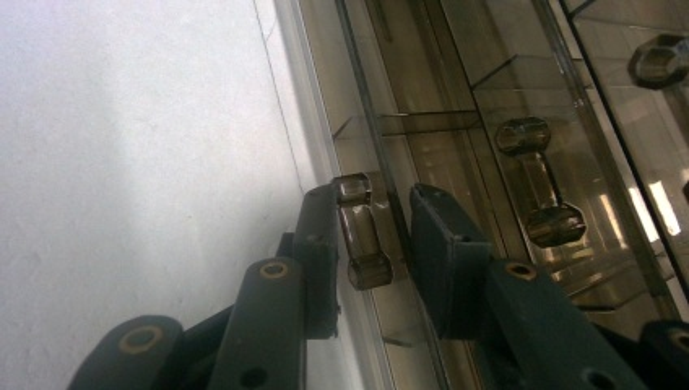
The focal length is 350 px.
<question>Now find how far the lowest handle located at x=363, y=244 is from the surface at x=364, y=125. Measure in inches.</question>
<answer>That's roughly 1.8 in.</answer>
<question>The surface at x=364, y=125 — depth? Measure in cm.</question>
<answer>12.1 cm, roughly.</answer>
